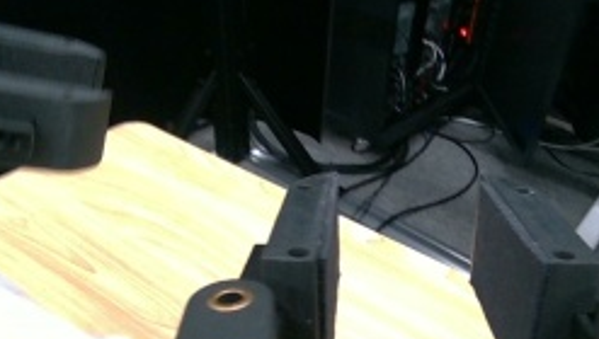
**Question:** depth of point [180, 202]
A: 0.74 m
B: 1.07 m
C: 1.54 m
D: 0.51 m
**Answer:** D

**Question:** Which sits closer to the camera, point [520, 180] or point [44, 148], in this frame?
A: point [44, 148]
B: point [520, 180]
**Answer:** A

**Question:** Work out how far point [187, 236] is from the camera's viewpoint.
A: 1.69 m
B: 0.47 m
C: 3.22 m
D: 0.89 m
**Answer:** B

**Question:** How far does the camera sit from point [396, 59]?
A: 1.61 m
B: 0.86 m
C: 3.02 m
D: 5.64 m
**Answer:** A

